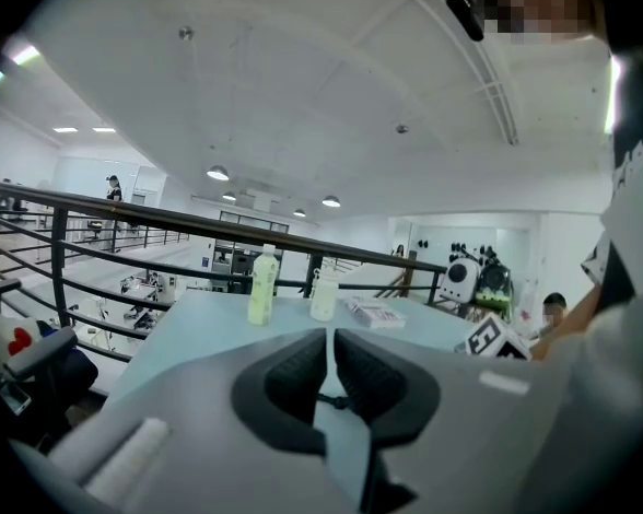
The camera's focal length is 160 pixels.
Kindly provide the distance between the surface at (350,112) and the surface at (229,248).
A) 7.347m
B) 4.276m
A

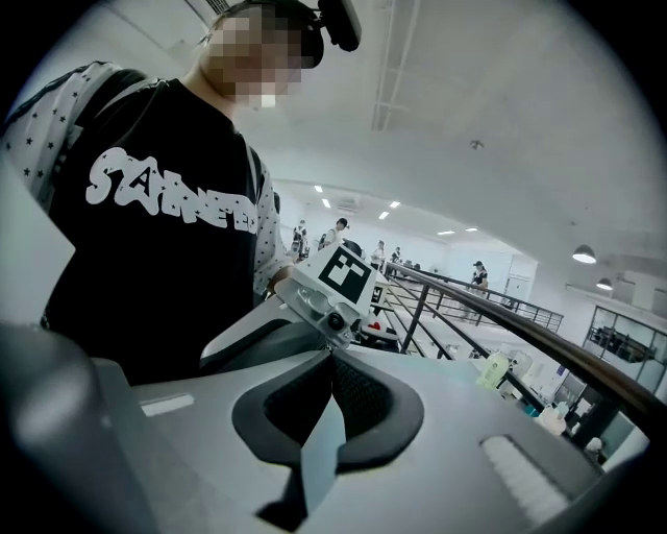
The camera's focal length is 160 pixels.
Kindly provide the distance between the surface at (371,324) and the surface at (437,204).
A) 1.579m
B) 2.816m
B

